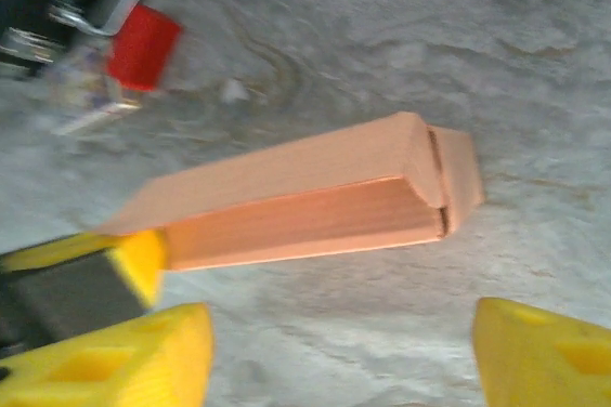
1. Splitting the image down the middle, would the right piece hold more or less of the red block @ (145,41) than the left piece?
Less
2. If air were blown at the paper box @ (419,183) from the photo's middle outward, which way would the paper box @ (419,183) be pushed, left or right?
Right
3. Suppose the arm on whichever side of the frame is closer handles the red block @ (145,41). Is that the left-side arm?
Yes
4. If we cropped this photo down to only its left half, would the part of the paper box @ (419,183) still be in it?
No
